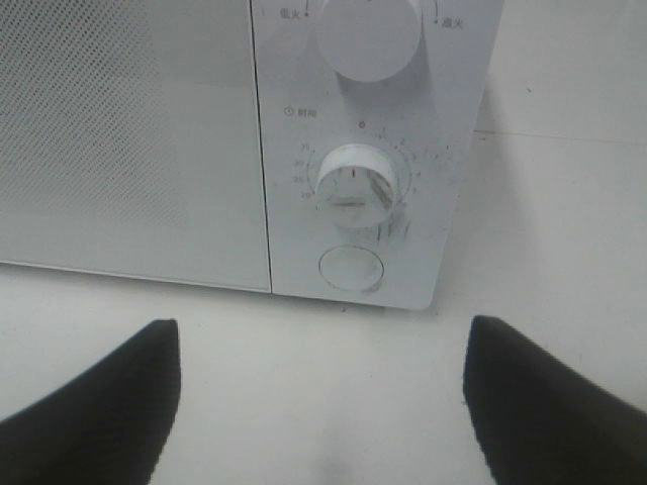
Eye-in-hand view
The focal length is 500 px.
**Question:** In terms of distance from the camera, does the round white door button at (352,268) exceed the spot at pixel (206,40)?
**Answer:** yes

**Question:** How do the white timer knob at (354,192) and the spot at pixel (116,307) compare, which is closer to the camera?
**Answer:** the white timer knob at (354,192)

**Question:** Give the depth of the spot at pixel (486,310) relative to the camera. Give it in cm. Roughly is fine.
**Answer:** Roughly 32 cm.

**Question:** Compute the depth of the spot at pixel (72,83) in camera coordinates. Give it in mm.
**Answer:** I'd estimate 228 mm.

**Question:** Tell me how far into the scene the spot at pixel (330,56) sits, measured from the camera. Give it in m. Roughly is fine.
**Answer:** The camera is 0.19 m from the spot at pixel (330,56).

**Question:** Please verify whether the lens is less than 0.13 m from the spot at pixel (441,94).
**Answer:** no

